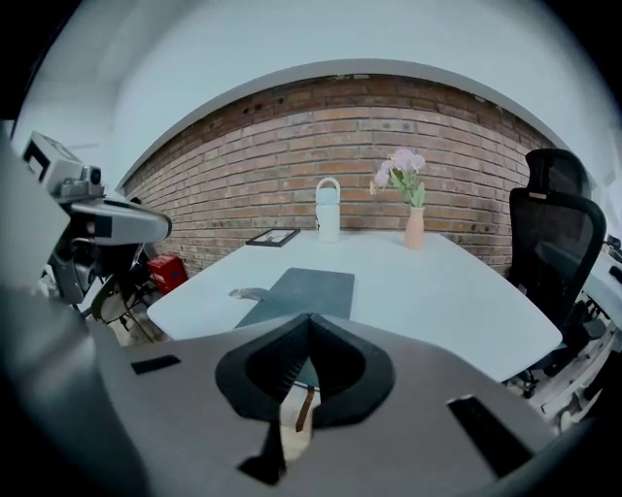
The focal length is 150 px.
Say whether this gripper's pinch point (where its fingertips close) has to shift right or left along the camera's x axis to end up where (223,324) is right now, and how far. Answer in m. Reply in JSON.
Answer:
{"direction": "left", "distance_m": 0.133}

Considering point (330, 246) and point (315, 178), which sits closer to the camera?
point (330, 246)

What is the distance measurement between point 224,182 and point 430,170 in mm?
1001

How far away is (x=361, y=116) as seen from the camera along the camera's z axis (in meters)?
0.474

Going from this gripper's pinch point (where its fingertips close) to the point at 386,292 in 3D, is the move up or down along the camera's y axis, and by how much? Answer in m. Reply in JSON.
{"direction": "down", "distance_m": 0.039}

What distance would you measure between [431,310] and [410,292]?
0.174ft

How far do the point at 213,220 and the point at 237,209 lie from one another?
0.728 ft

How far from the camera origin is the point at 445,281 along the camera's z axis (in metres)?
0.243

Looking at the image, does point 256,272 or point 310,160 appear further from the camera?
point 310,160

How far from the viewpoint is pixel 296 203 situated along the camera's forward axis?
660mm

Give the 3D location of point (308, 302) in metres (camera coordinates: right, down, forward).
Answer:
(-0.005, 0.094, 0.222)

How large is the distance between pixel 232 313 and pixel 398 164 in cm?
50.9

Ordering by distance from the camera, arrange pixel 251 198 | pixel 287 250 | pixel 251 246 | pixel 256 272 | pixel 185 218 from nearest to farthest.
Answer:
pixel 256 272 < pixel 287 250 < pixel 251 246 < pixel 251 198 < pixel 185 218

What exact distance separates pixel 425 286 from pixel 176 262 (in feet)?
5.203

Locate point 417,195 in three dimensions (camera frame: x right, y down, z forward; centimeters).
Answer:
(30.3, -13.7, 35.6)

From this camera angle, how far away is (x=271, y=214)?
705mm

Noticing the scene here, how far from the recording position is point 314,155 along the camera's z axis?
1.878 ft

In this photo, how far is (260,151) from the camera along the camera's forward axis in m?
0.611

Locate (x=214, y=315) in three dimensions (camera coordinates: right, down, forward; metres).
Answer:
(-0.166, 0.125, 0.208)

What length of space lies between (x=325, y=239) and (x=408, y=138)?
0.548 meters

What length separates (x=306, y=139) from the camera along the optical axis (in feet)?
1.815

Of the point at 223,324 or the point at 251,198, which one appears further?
the point at 251,198

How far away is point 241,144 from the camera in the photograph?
2.013ft

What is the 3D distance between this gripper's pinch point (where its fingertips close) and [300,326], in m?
0.015

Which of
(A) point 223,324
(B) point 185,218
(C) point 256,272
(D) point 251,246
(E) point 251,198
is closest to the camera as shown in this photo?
(A) point 223,324

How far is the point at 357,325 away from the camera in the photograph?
84 millimetres

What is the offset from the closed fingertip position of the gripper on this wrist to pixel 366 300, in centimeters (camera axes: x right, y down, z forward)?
(10.2, 4.6, 12.8)
